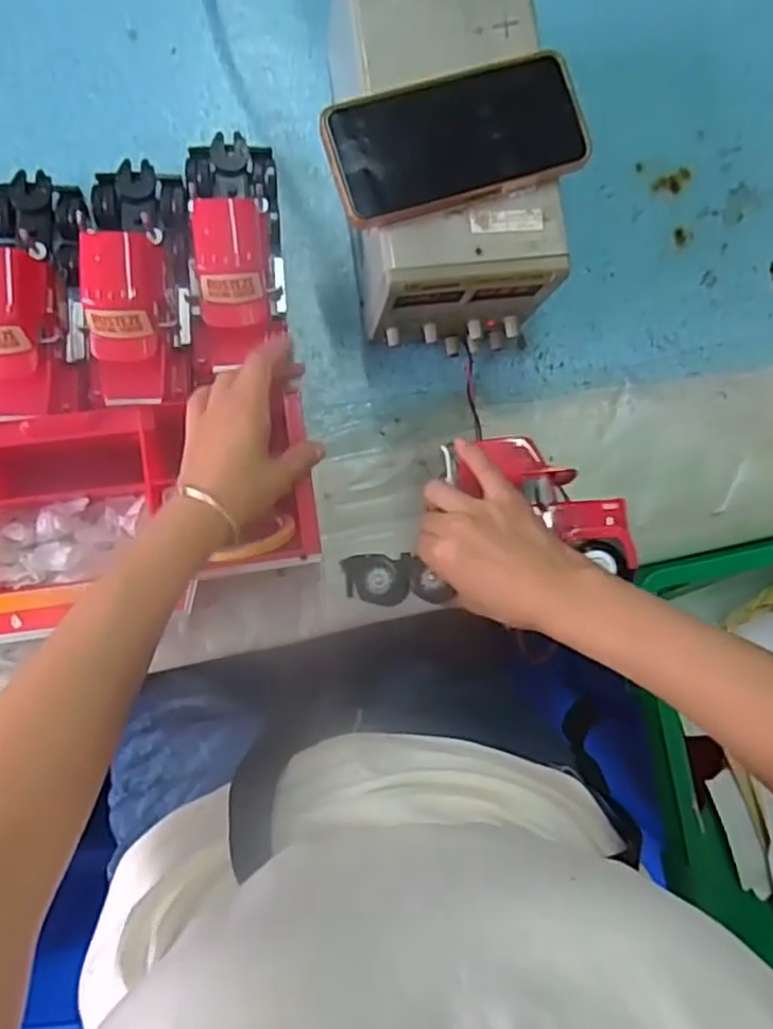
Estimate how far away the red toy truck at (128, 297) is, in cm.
53.8
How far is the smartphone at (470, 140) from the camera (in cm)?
45.7
